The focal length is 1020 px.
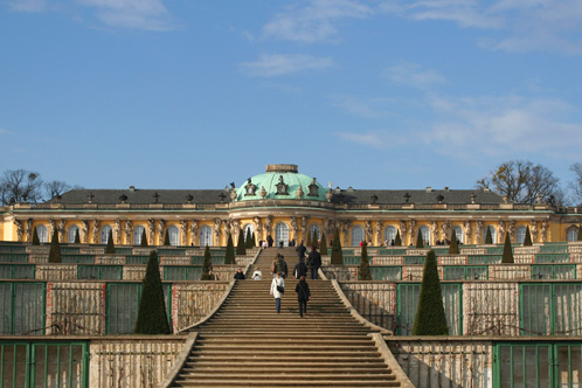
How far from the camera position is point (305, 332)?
21.2 metres

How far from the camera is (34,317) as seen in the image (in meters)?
25.1

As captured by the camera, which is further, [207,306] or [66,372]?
[207,306]

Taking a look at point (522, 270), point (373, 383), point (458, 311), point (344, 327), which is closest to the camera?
point (373, 383)

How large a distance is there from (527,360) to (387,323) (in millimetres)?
8040

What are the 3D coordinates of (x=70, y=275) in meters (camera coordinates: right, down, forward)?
(-6.81, 2.51, 31.40)

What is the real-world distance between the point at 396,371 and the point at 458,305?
785cm

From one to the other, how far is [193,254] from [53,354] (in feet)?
102

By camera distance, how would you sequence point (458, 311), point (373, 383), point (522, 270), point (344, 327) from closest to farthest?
point (373, 383) → point (344, 327) → point (458, 311) → point (522, 270)

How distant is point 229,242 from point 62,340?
98.3ft

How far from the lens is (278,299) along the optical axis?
76.9 feet

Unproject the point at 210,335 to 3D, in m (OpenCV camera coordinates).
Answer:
(-1.59, 2.81, 20.12)

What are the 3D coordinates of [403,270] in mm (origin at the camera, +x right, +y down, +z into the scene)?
(3672, 2496, 33272)

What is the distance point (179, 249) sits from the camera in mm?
54328

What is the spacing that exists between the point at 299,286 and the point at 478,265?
12224 mm

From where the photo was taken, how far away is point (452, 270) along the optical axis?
33.5m

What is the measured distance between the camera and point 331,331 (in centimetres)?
2115

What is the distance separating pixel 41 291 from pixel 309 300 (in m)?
6.68

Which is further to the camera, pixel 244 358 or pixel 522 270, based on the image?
pixel 522 270

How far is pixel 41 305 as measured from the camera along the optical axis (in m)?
25.1

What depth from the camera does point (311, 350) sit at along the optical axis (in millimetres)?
19568

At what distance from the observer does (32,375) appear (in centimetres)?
1789
